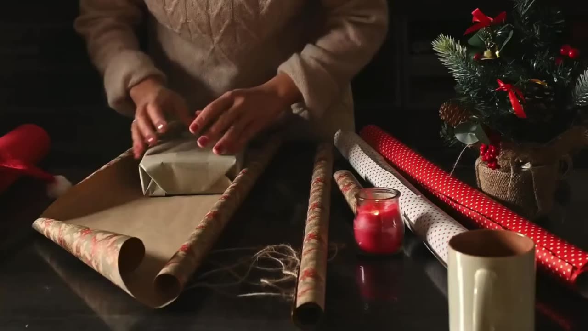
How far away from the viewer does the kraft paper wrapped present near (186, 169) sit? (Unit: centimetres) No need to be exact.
135 cm from the camera.
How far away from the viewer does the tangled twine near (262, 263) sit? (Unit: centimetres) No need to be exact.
112 cm from the camera.
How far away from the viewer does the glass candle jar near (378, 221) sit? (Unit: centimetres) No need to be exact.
112 cm from the camera.
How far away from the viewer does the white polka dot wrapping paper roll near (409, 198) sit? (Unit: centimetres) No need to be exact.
120 cm from the camera.
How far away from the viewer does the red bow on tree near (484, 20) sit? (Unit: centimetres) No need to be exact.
121 cm from the camera.
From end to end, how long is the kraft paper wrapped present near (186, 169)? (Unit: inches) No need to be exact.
Probably 6 in.
